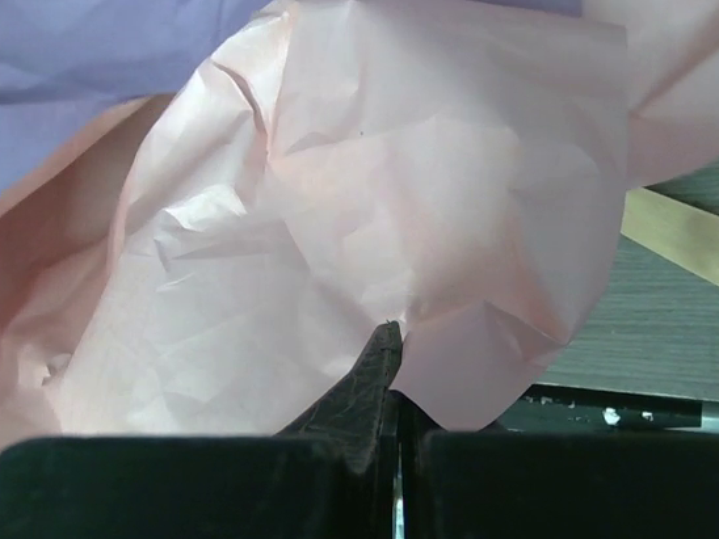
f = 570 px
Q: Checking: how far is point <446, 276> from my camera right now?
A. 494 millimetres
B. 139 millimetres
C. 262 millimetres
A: B. 139 millimetres
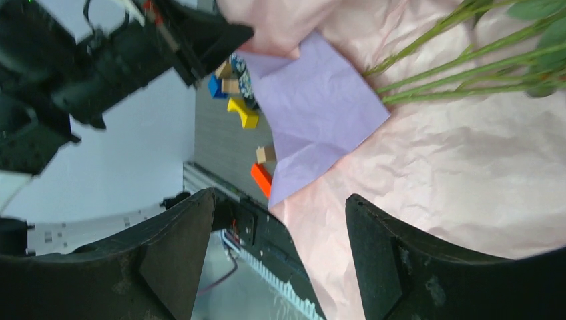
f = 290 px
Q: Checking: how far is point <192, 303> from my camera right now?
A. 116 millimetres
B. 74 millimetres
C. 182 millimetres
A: A. 116 millimetres
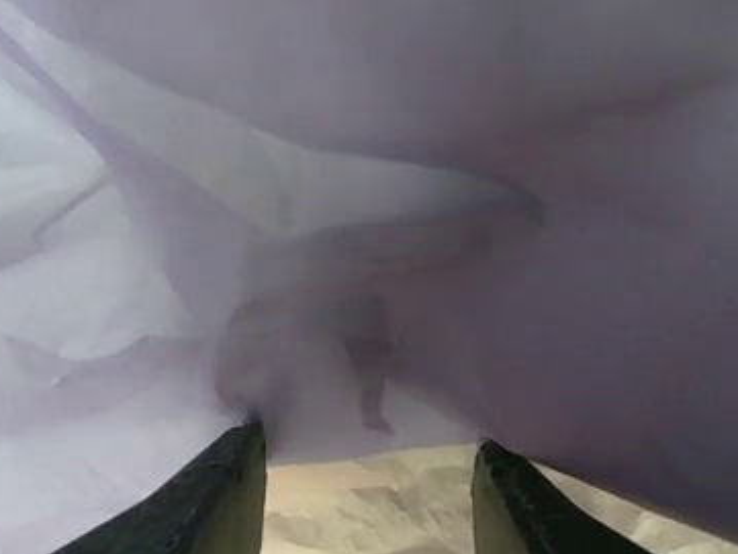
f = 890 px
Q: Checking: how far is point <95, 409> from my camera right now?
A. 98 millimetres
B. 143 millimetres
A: B. 143 millimetres
